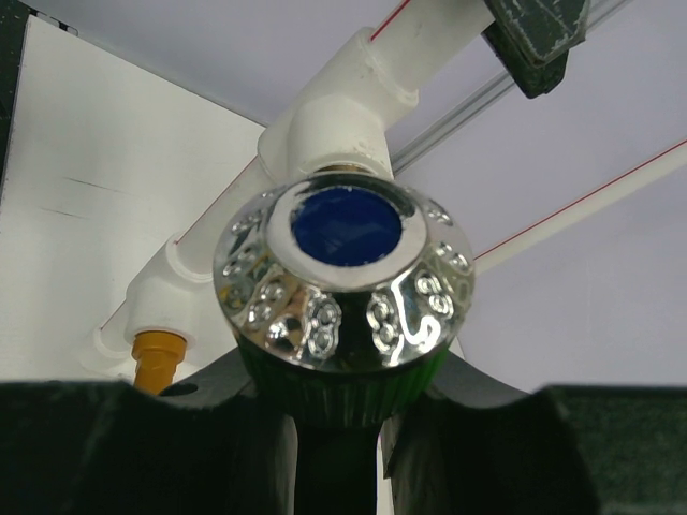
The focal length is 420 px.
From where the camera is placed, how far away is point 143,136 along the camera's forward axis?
0.486m

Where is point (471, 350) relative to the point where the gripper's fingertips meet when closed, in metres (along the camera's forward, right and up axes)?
(0.601, 0.229, -0.139)

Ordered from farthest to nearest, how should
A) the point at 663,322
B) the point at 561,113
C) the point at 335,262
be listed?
the point at 561,113
the point at 663,322
the point at 335,262

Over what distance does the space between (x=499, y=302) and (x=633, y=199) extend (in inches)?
10.06

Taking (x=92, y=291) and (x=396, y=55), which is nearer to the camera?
(x=396, y=55)

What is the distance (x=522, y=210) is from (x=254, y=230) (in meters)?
0.744

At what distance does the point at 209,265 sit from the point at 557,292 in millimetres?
601

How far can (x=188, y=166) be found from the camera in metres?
0.513

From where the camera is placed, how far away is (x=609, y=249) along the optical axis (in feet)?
2.061

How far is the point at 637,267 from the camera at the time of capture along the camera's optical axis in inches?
23.57

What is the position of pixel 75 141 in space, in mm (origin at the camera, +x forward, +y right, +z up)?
(421, -273, 124)

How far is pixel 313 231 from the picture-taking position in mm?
72

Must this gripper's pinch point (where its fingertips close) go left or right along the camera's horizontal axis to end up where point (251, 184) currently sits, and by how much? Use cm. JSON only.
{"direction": "left", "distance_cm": 4.1}

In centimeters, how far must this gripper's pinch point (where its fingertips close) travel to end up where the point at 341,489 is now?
6.4

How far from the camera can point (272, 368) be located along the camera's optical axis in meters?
0.065

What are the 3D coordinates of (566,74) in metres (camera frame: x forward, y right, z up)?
(0.726, 0.388, 0.330)

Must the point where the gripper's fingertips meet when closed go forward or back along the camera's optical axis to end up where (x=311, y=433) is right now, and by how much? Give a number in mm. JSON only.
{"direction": "back", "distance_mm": 63}

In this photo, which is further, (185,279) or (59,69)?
(59,69)

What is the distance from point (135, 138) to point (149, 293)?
0.311 metres

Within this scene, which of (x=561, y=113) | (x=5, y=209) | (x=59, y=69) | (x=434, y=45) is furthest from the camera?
(x=561, y=113)

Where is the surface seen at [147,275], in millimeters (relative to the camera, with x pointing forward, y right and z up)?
(250, -118, -7)

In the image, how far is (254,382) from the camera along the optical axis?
0.077m

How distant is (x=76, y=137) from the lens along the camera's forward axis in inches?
16.66

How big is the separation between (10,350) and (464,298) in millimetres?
354

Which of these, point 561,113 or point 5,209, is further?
point 561,113

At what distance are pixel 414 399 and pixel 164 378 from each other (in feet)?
0.658

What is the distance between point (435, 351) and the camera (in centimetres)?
6.4
